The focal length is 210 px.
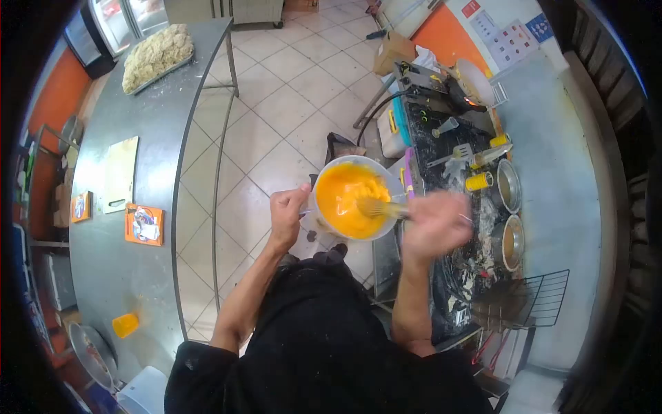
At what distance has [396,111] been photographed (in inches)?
46.74

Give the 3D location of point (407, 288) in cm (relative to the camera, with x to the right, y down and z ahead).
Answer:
(10.9, 12.7, 30.7)

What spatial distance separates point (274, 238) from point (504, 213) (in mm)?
1236

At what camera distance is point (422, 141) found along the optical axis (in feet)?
2.831

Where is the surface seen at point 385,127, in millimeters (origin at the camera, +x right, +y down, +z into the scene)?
(328, -558, 1387)

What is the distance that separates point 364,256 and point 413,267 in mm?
1258

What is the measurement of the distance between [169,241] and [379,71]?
87.31 inches

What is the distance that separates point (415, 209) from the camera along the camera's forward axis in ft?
0.917

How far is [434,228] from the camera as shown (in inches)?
9.46

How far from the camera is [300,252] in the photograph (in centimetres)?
150.1

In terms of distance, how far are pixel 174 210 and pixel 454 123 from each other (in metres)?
1.165

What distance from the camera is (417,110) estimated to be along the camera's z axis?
88.5 cm

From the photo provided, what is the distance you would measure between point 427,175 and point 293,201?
694 mm

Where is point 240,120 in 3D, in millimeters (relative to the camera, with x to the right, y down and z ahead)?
(-738, -650, 1372)

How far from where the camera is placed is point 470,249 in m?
0.867

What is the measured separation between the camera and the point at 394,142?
1.317 m

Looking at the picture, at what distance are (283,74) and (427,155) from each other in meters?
1.390

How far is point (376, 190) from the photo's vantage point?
41.6cm
